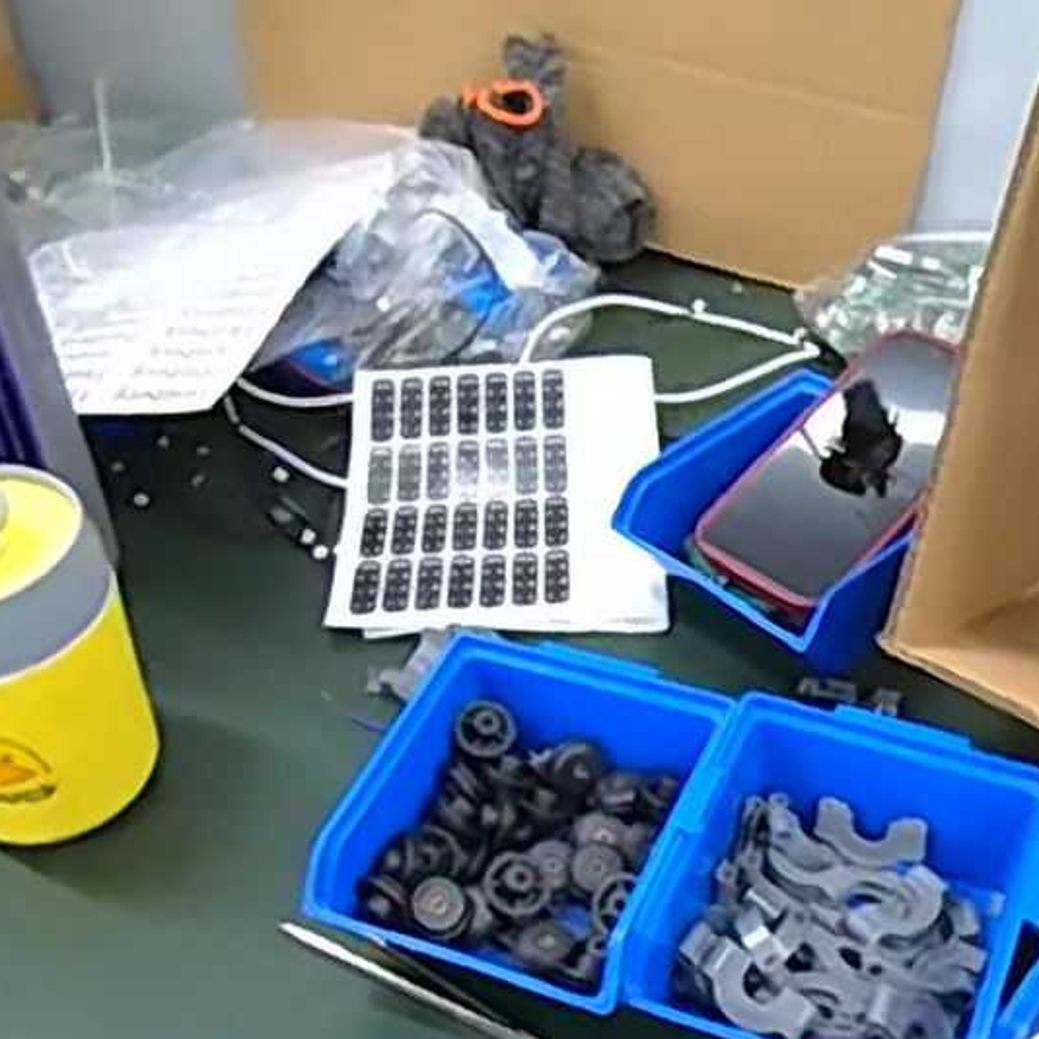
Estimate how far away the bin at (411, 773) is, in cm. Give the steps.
Opposite edges: (579, 649), (455, 967)
Physical span ≈ 12.7 cm
Span in the image = √((579 − 455)² + (967 − 649)²) = 341 px
Focal length ≈ 1470 px
Depth = focal length × physical span ÷ span in the image = 1470 × 12.7 ÷ 341 = 54.7 cm
